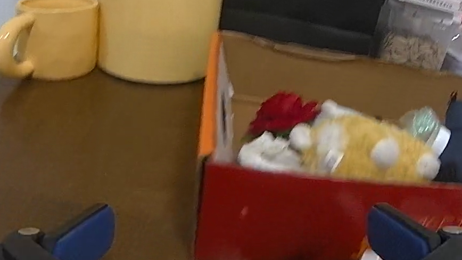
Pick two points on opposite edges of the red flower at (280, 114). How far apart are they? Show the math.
Real size: about 5.7 cm
Edge pixels: (246, 132), (305, 101)
Size in the image = sqrt((305 - 246)^2 + (132 - 101)^2) = 67 px
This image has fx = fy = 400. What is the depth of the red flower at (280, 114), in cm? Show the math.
Distance from the camera = focal length * real size / size in the image = 400 * 5.7 / 67 = 34.0 cm
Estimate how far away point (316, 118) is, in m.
0.306
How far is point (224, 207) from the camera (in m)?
0.182
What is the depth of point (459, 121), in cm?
28.4
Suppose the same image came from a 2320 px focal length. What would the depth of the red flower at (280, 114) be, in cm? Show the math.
Distance from the camera = focal length * real size / size in the image = 2320 * 5.7 / 67 = 197.4 cm
